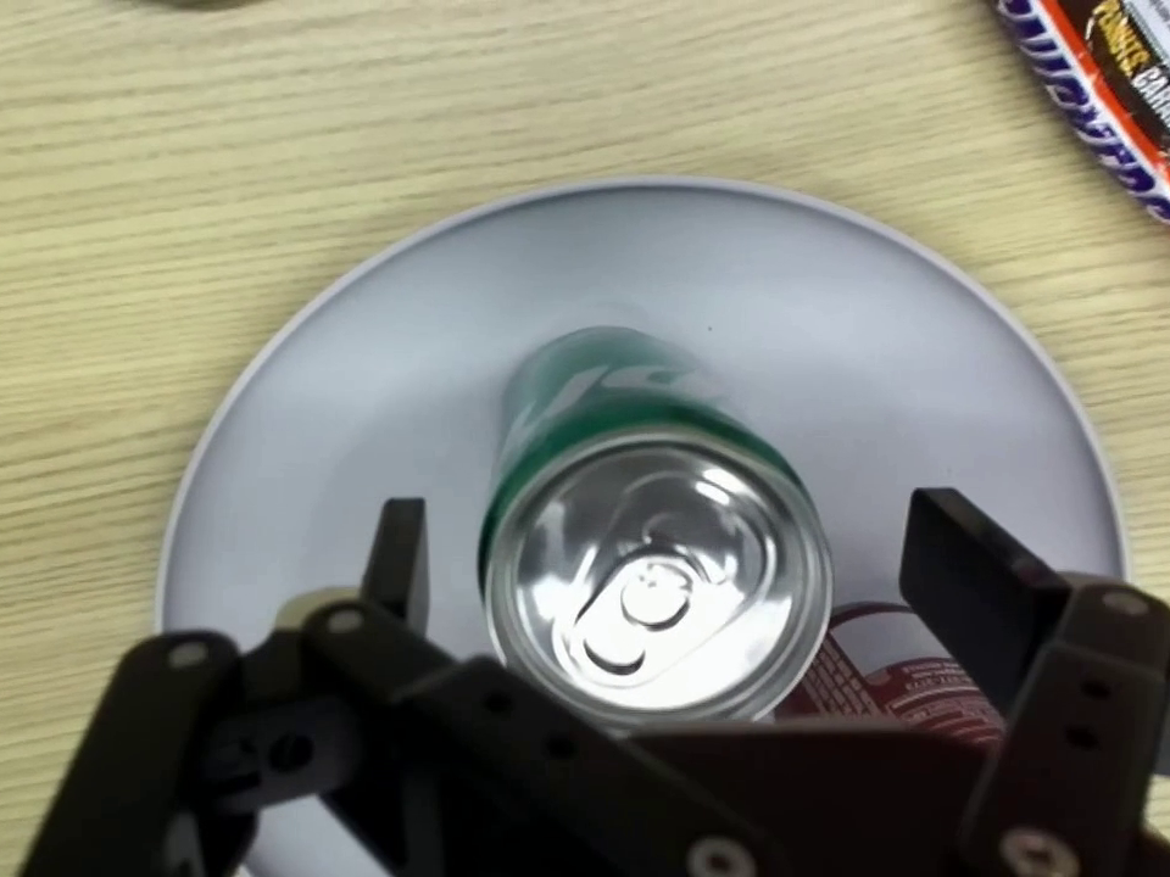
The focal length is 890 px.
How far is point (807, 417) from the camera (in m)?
0.24
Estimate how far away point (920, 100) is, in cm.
22.0
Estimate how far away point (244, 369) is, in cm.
22.3
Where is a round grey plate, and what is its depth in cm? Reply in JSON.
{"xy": [895, 381], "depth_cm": 23.5}
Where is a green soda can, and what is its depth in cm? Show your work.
Location: (656, 562)
Edges: (480, 540), (815, 511)
Apparent span = sqrt((815 - 480)^2 + (540 - 511)^2) = 336 px
Physical span: about 5.2 cm
Distance = focal length * physical span / apparent span = 890 * 5.2 / 336 = 13.8 cm
